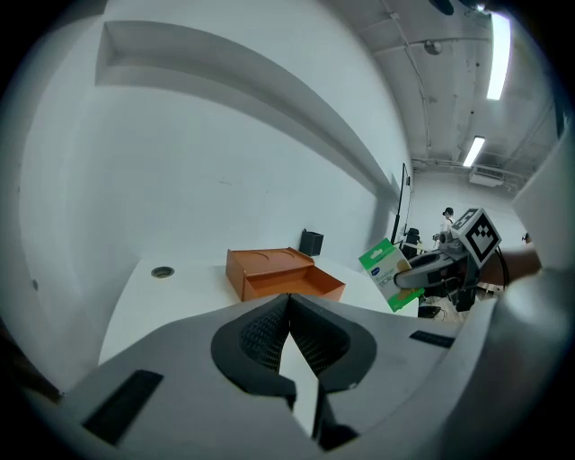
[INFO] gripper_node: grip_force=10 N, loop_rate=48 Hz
Is it the case that pixel (314, 169) lies farther from the camera than the carton located at (388, 272)? (Y/N)
Y
Out of pixel (346, 229) and pixel (314, 350), which one is the farther away?
pixel (346, 229)
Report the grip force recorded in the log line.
10 N
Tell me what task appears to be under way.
A packet is being moved with a gripper, possibly to be put into the open box.
need distance pixel (314, 350) to the carton located at (388, 272)
Report lengths in cm. A rough figure will do. Just the number.
22
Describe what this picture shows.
A wrist camera looks past dark gripper jaws at a white table against a white wall, with an open orange-brown box and a small black container on it, while another gripper with a black and white square marker holds a green and white packet on the right.
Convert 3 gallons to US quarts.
12 quarts
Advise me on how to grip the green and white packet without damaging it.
Hold it lightly by its edges or flat sides, using just enough force that it doesn't slip or crush.
